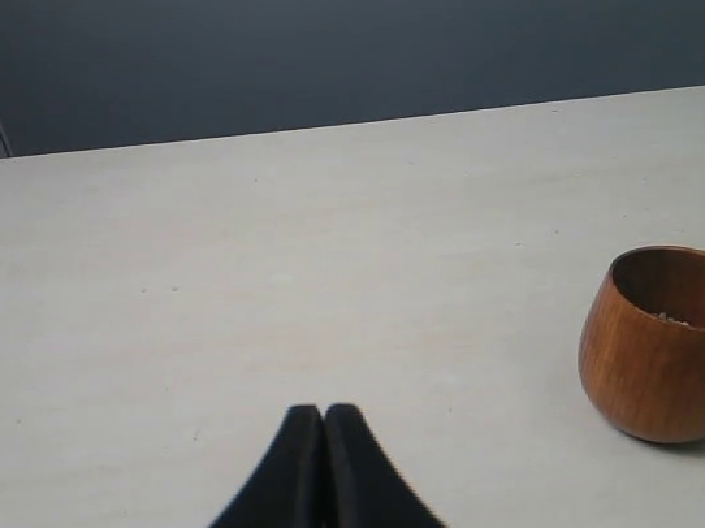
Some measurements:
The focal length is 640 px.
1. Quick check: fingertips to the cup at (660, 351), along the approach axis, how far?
14.6 centimeters
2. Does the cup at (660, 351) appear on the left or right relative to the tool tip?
right
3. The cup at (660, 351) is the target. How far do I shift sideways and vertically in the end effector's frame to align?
right: 14.5 centimeters; down: 5.2 centimeters
